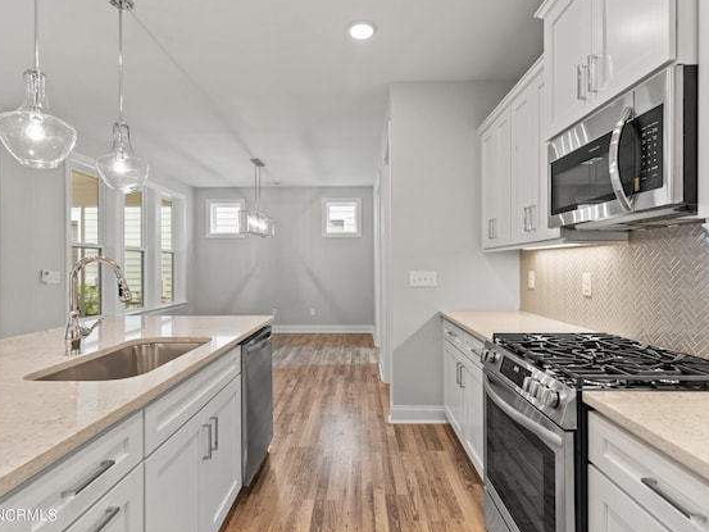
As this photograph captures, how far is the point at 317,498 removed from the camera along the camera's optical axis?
7.74 feet

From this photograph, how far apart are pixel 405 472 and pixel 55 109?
14.0 ft

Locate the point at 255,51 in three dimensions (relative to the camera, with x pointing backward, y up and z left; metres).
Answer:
(-2.97, 1.43, 0.66)

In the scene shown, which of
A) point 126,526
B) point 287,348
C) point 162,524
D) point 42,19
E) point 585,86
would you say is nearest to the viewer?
point 126,526

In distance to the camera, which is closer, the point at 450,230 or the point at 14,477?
the point at 14,477

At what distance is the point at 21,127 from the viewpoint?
1.78m

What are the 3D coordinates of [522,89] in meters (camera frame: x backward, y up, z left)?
(-2.60, 1.03, -0.98)

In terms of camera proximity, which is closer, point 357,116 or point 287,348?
point 357,116

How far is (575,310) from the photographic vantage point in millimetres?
2629

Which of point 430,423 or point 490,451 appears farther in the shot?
point 430,423

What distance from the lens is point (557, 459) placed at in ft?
4.30

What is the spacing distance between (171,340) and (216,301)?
6.23 metres

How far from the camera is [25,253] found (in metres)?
4.15

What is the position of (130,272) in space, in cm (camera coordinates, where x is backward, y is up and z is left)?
(-638, -9, 322)

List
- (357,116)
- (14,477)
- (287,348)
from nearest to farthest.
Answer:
(14,477)
(357,116)
(287,348)

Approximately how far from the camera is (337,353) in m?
6.30

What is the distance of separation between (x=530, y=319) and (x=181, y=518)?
2316mm

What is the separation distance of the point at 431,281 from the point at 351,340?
4.05 metres

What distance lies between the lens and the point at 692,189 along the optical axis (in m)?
1.28

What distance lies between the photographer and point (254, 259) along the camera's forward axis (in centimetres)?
815

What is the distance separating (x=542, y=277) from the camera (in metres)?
3.09

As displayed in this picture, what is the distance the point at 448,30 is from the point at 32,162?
7.69ft

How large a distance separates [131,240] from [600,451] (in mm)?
6413
